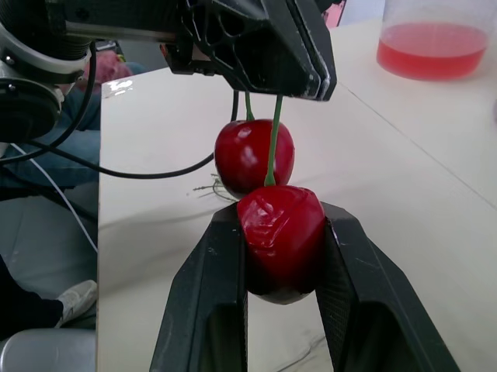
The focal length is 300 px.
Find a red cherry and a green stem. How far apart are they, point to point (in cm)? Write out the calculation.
Red cherry: pixel (282, 218), depth ≈ 7.0 cm
Green stem: pixel (269, 174), depth ≈ 9.0 cm
Offset in the image plane ≈ 1.1 cm
Depth offset = 9.0 - 7.0 = 2.0 cm
Straight-line distance = √(offset in the image plane² + depth offset²) = √(1.1² + 2.0²) = 2.3 cm
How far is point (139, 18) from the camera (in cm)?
10.6
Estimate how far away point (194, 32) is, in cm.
9.1
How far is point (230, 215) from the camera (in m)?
0.080
